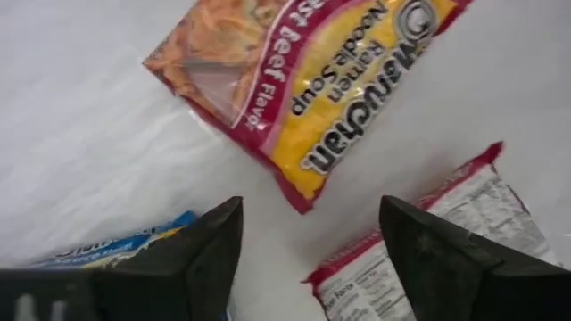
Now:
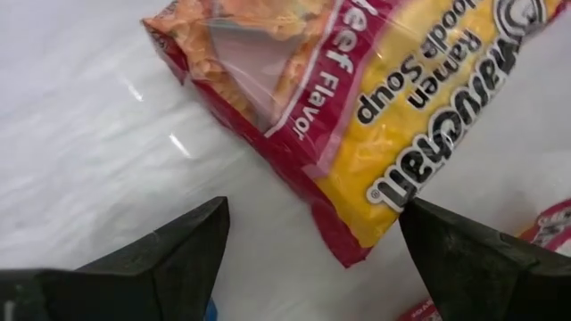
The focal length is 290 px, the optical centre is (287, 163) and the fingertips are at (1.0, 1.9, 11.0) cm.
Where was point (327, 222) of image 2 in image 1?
[284, 184]
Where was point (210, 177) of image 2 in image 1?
[202, 156]
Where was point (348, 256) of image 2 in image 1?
[301, 206]
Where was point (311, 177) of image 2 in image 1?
[266, 154]
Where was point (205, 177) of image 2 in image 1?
[199, 157]
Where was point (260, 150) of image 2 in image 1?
[231, 137]
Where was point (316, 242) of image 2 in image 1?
[279, 197]
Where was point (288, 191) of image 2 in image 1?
[256, 163]
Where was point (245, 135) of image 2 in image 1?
[219, 128]
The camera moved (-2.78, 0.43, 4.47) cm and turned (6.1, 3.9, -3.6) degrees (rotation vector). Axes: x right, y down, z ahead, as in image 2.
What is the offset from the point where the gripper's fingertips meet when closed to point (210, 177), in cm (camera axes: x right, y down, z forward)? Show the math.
Match in image 1: (202, 156)
Lens distortion: small
Without the rotation = (202, 156) rotated by (-6.1, -3.9, 3.6) degrees = (180, 181)
Disparity in x = 180 - 210 = -30 px
Pixels from centre = 180 - 287 = -107 px
Depth = (focal length * move right - pixels from centre * move ahead) / disparity = (290 * (-2.78) - (-107) * 4.47) / (-30) = (-806.2 - (-478.29)) / (-30) = -327.91 / (-30) = 10.9 cm
Right of the camera = (x - centre x) * depth / focal length = (210 - 287) * 10.9 / 290 = -2.9 cm
Down from the camera = (y - centre y) * depth / focal length = (177 - 163) * 10.9 / 290 = 0.5 cm
From the fingertips = (right, down, depth) - fingertips = (-2.9, 0.5, 10.9) - (1.0, 1.9, 11.0) = (-3.9, -1.4, -0.1) cm
Between the fingers? maybe
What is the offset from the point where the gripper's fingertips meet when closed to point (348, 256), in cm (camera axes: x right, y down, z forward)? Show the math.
Match in image 1: (301, 206)
Lens distortion: small
Without the rotation = (301, 206) rotated by (-6.1, -3.9, 3.6) degrees = (278, 238)
Disparity in x = 278 - 348 = -70 px
Pixels from centre = 278 - 287 = -9 px
Depth = (focal length * move right - pixels from centre * move ahead) / disparity = (290 * (-2.78) - (-9) * 4.47) / (-70) = (-806.2 - (-40.23)) / (-70) = -765.97 / (-70) = 10.9 cm
Right of the camera = (x - centre x) * depth / focal length = (348 - 287) * 10.9 / 290 = 2.3 cm
Down from the camera = (y - centre y) * depth / focal length = (256 - 163) * 10.9 / 290 = 3.5 cm
From the fingertips = (right, down, depth) - fingertips = (2.3, 3.5, 10.9) - (1.0, 1.9, 11.0) = (1.3, 1.6, -0.1) cm
Between the fingers? maybe
